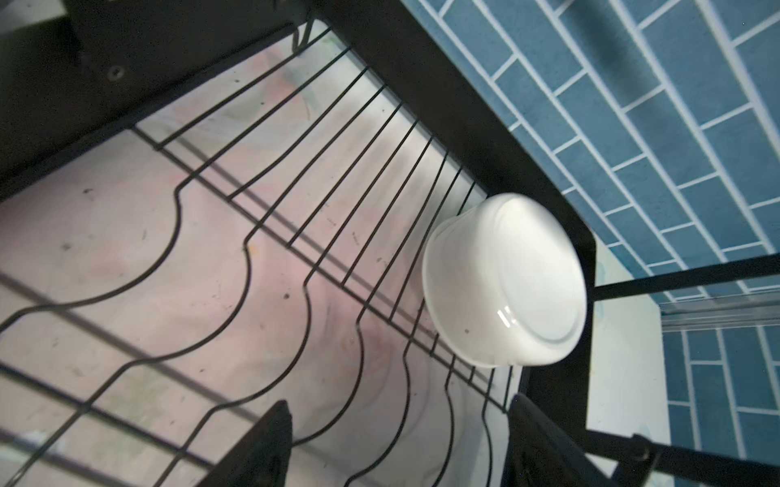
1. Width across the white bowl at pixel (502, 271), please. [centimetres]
Probably around 10.9 centimetres.
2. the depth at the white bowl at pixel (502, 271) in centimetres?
It's 15.5 centimetres away.
